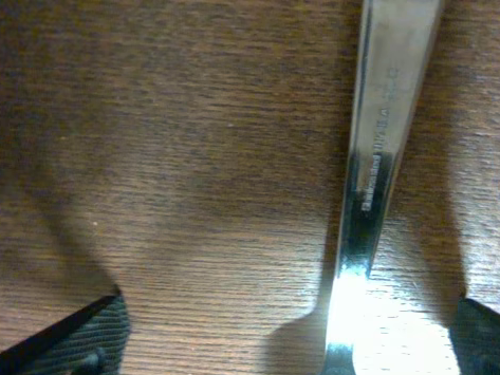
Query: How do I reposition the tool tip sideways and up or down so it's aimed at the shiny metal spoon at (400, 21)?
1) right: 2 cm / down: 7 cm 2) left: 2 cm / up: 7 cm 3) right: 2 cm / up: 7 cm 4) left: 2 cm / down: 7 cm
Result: 3)
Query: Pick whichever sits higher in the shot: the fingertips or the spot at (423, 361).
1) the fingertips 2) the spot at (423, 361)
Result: 1)
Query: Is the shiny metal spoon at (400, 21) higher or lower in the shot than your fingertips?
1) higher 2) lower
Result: 1)
